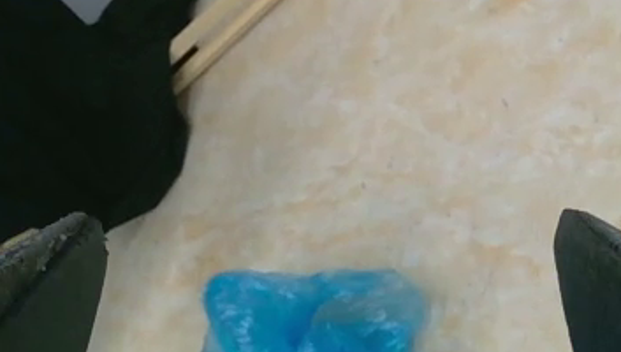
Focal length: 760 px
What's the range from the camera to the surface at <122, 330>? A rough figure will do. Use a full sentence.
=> In this image, the depth of the surface at <122, 330> is roughly 25 inches.
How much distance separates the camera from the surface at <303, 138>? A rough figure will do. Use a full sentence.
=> The range from the camera to the surface at <303, 138> is 24 inches.
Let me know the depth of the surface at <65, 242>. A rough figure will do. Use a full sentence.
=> From the lens, the surface at <65, 242> is about 5 inches away.
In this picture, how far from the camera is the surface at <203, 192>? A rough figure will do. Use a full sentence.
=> Measured from the camera, the surface at <203, 192> is 26 inches away.
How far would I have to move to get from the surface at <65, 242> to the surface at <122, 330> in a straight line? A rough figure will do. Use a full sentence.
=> The 3D distance between the surface at <65, 242> and the surface at <122, 330> comes to 21 inches.
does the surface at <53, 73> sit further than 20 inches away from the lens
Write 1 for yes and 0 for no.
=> 1
